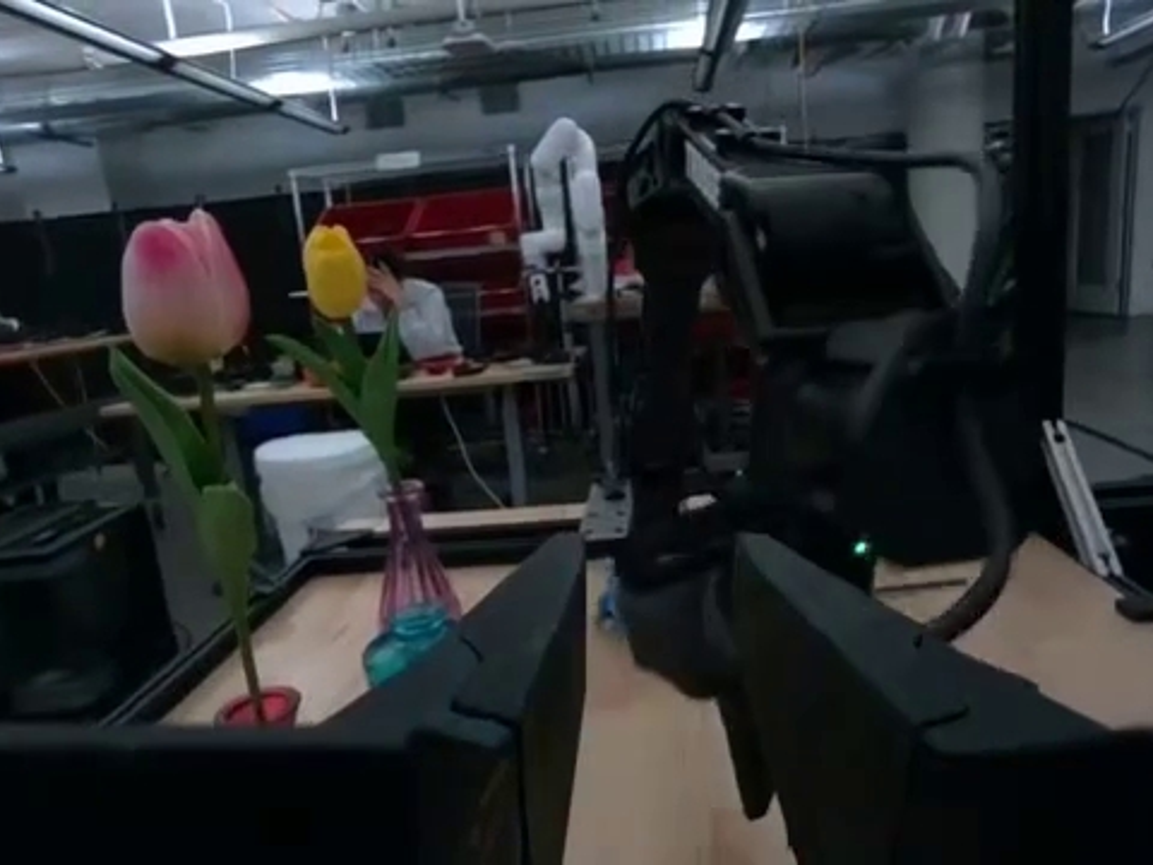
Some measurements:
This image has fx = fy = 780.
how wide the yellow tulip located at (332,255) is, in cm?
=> About 3.5 cm.
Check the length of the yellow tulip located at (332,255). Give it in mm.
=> About 56 mm.
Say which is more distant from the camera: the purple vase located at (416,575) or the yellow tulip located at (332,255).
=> The purple vase.
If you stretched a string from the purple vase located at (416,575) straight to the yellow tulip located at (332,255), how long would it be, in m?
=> About 0.238 m.
